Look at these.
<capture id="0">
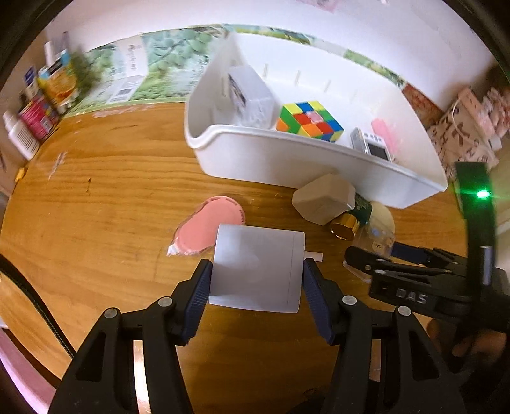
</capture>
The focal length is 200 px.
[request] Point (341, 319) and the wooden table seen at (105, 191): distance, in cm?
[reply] 25.6 cm
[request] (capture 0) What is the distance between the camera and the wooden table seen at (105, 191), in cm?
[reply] 18.5 cm
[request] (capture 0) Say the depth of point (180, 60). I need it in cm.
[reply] 26.3 cm
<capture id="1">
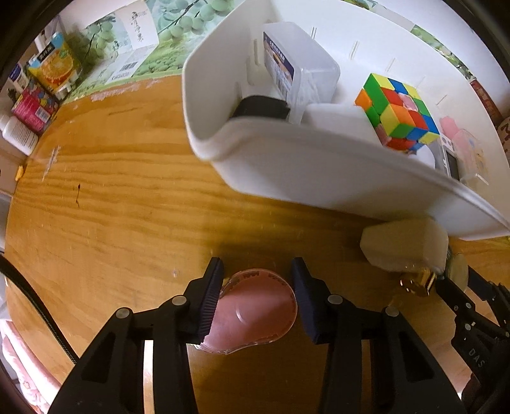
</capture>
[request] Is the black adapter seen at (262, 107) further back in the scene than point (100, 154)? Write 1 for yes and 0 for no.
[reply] 0
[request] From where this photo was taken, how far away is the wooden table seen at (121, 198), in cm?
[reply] 13.7 cm
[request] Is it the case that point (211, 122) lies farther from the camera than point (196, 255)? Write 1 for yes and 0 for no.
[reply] 0
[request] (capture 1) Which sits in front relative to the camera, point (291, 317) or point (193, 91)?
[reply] point (193, 91)
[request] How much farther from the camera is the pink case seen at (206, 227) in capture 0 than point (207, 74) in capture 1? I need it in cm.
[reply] 9.4 cm
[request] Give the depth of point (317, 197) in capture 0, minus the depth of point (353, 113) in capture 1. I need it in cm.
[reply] 4.7 cm
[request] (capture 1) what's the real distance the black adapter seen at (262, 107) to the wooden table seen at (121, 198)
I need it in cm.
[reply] 13.4 cm
